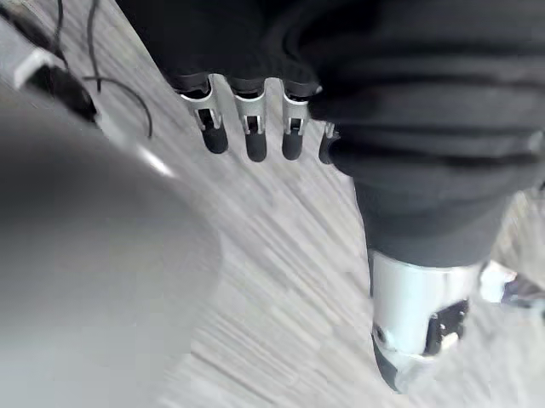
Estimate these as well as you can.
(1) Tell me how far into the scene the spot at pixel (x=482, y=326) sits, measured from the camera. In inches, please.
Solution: Around 40 in
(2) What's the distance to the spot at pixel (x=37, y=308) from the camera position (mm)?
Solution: Around 124 mm
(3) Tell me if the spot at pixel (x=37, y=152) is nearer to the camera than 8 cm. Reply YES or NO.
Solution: NO
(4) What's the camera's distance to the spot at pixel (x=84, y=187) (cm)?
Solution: Around 11 cm
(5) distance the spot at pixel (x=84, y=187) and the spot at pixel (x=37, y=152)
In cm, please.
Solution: Around 5 cm
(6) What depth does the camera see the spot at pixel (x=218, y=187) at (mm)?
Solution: Around 616 mm
